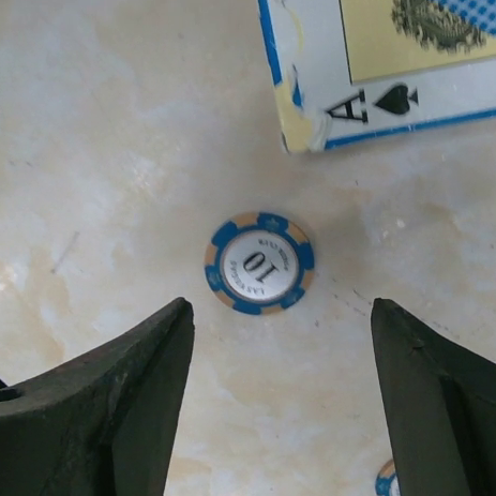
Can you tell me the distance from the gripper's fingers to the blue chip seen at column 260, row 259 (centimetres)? about 2.7 cm
